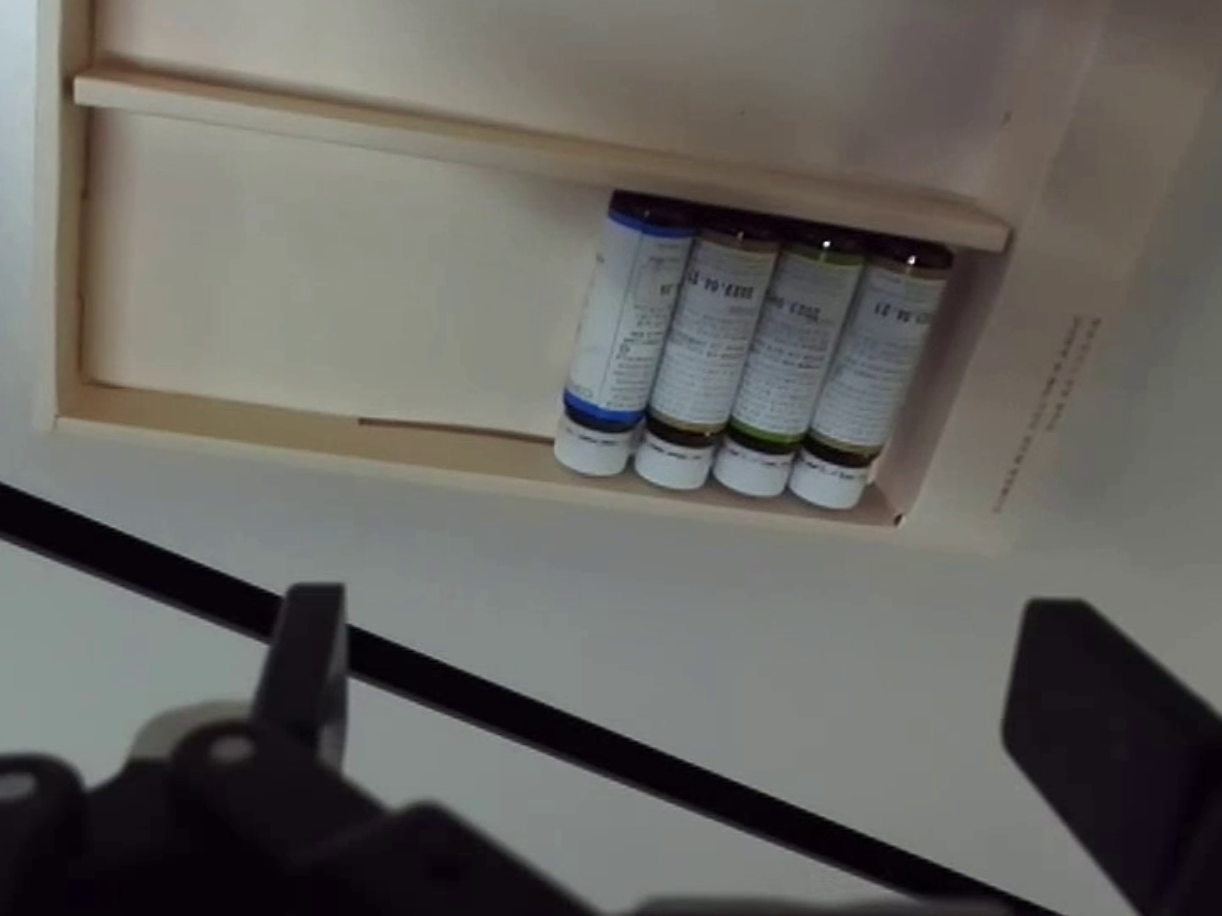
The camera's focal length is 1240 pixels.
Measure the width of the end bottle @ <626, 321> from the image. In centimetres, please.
2.3
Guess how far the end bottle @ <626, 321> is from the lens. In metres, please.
0.334
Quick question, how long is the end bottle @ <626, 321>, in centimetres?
8.0
